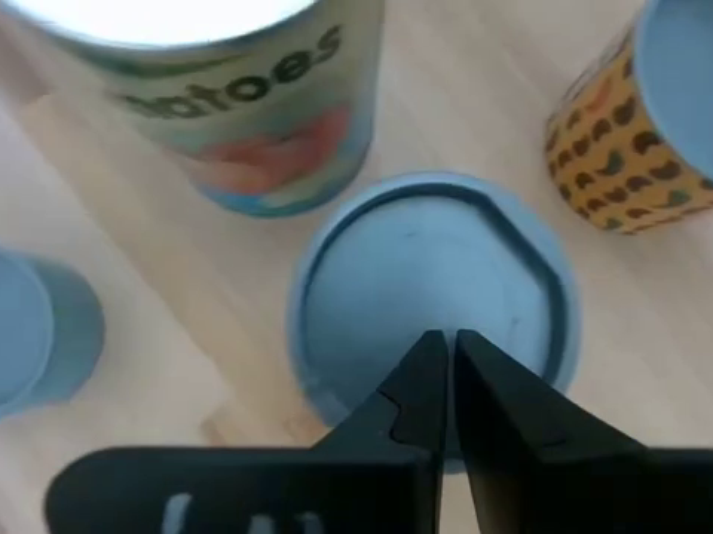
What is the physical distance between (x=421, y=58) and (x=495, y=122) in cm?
3.6

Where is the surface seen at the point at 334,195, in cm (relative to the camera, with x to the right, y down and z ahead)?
(-0.7, -2.4, 16.3)

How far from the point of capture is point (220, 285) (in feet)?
0.690

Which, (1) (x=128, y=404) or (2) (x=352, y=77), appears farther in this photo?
(1) (x=128, y=404)

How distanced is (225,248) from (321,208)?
3.5 cm

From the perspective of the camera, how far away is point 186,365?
20.6 cm

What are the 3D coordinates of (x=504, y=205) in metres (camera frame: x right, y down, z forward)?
(0.034, -0.014, 0.108)

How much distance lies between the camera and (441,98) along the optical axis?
0.173 meters

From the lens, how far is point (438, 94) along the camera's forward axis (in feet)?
0.569

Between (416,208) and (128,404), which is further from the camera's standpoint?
(128,404)

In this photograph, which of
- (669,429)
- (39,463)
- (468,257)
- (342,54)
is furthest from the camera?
(39,463)

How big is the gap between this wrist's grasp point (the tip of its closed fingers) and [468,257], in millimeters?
22

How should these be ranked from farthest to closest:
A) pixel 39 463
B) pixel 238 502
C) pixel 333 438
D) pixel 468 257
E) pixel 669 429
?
pixel 39 463, pixel 669 429, pixel 468 257, pixel 333 438, pixel 238 502

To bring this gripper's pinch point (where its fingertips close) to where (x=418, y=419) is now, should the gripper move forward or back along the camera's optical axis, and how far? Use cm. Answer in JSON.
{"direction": "back", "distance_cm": 4.3}

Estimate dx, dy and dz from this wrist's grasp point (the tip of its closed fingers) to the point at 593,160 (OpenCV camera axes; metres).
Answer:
(0.048, -0.051, 0.028)

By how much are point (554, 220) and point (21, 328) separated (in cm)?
19.5

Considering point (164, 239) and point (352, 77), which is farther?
point (164, 239)

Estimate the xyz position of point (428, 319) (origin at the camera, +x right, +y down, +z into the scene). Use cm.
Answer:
(1.6, 1.2, 10.6)

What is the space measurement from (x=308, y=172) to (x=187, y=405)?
125 millimetres

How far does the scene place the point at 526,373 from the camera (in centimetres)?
7.8

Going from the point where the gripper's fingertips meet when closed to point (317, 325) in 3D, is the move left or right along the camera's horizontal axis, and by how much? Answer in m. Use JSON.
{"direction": "left", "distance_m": 0.030}

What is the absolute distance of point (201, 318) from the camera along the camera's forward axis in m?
0.209

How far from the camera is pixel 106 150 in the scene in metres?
0.220

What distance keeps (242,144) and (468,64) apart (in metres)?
0.112

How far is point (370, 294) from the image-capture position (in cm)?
10.8

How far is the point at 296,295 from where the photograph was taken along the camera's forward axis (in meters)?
0.108

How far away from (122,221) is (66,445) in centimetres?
9.3
